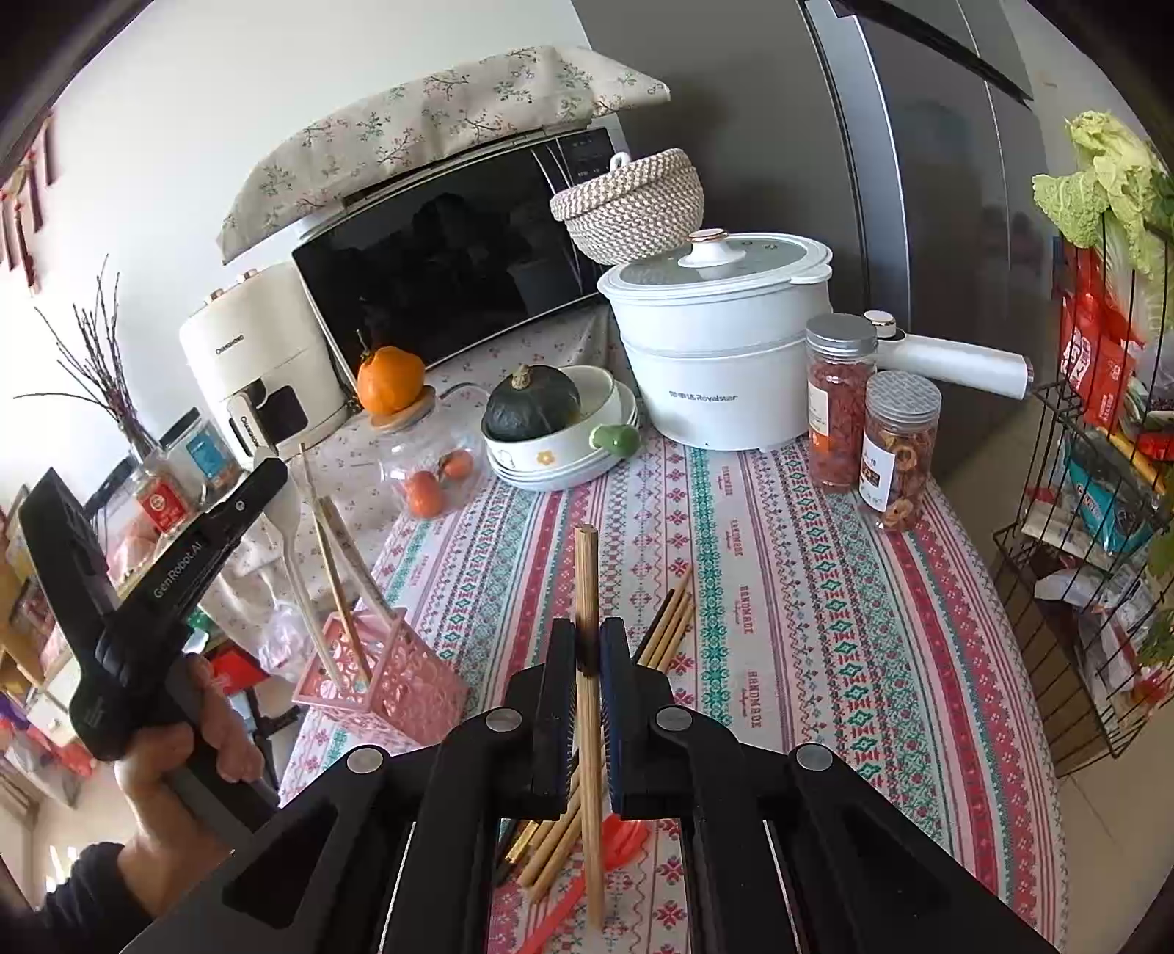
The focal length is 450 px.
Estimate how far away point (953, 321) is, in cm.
43.3
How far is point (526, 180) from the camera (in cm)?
45.5
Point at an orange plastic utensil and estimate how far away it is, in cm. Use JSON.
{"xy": [624, 845], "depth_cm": 20.5}
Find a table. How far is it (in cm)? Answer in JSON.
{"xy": [793, 588], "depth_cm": 30.6}
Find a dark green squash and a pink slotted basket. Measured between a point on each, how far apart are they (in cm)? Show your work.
Dark green squash: pixel (533, 403), depth ≈ 42.6 cm
Pink slotted basket: pixel (382, 676), depth ≈ 23.5 cm
Difference across the image ≈ 21.3 cm
Depth difference = 42.6 − 23.5 = 19.1 cm
Straight-line distance = √(difference across the image² + depth difference²) = √(21.3² + 19.1²) = 28.6 cm
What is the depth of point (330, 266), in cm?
42.5
